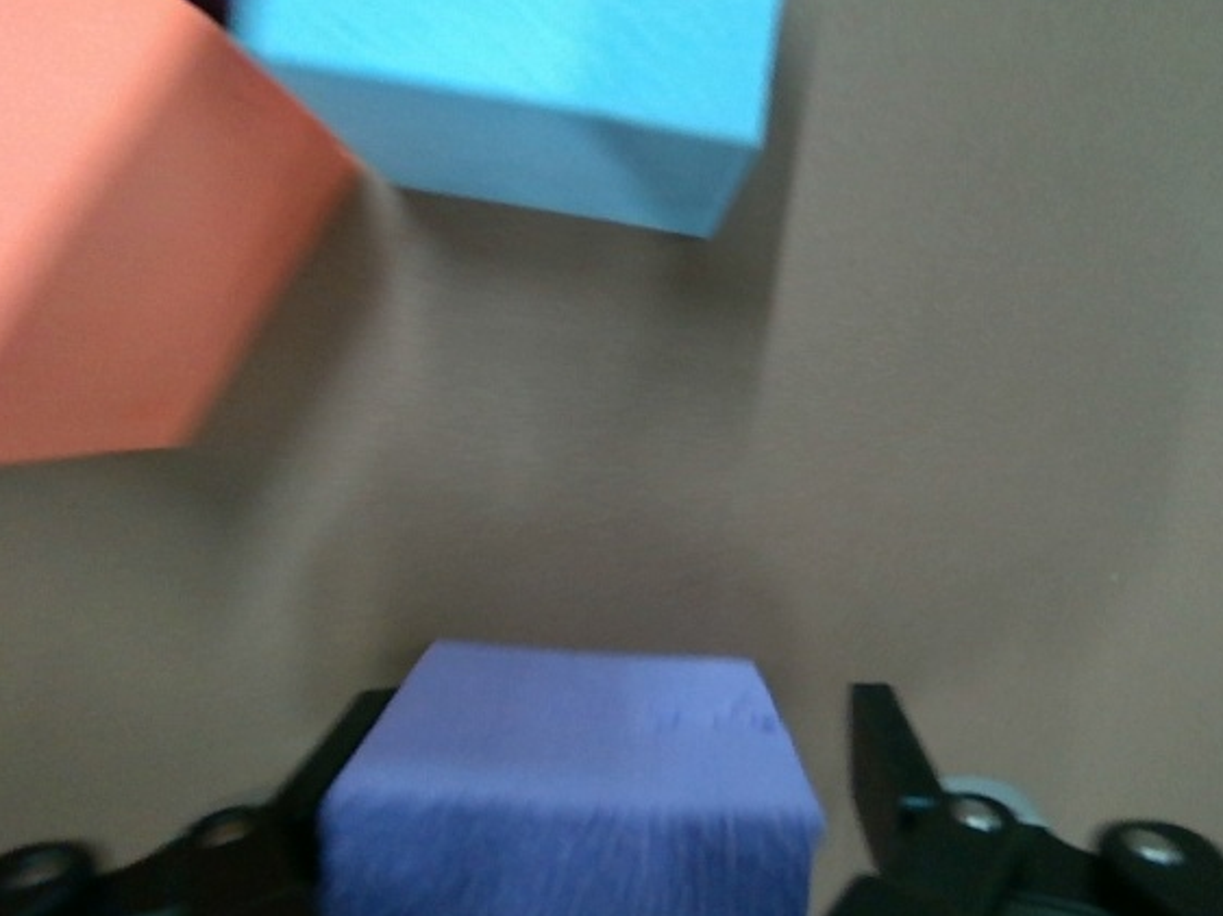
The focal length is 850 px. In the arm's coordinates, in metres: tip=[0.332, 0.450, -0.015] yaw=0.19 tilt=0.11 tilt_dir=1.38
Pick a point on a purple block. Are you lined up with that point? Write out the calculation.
Purple block: at (573, 758)
Where the gripper would land: (628, 708)
Gap right in the picture ≈ -0.006 m
Gap up in the picture ≈ 0.013 m (measured parallel to the ground, though from here the point appears below the landing spot)
Picture right, in the arm's axes = (cos(yaw), sin(yaw)) = (cos(0.19), sin(0.19)) = (0.982, 0.189)
Picture up, in the arm's axes = (-sin(yaw), cos(yaw)) = (-0.189, 0.982)
Move = gap right × picture right + gap up × picture up = -0.006 × (0.982, 0.189) + 0.013 × (-0.189, 0.982) = (-0.008, 0.012) m
New position = tip + move = (0.332, 0.450) + (-0.008, 0.012) = (0.324, 0.462) m
Length of the move = √((-0.008)² + 0.012²) = 0.014 m
Lined up (within 0.02 m)? 0.014 < 0.02, so yes
